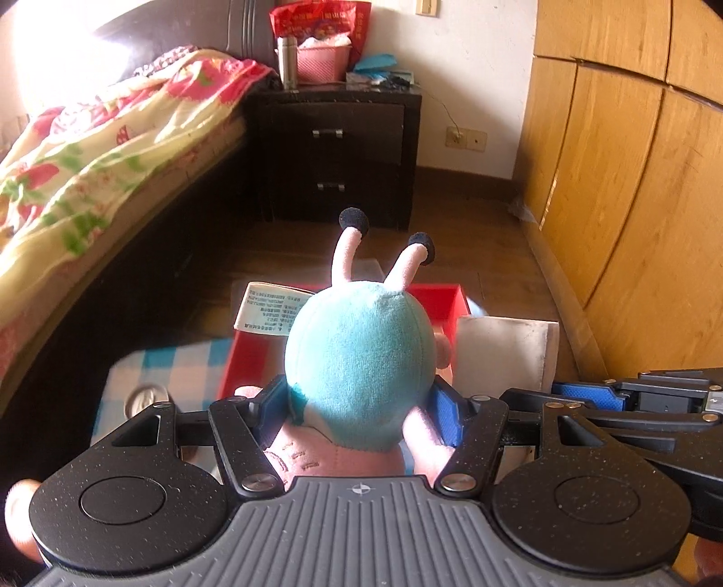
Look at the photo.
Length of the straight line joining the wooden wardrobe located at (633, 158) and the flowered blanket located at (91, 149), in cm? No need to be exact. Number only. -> 125
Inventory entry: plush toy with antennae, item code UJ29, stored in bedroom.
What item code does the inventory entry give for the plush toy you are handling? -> UJ29
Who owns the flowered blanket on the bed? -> I can't tell from the photo who owns the blanket.
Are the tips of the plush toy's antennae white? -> No, the tips of the antennae are black.
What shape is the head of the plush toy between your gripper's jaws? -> The plush toy's head is rounded, like a ball.
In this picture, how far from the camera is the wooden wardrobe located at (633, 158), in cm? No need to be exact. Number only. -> 48
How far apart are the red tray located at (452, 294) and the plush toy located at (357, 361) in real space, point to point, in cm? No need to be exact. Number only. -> 35
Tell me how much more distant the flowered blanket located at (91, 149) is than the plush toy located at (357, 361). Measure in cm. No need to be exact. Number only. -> 46
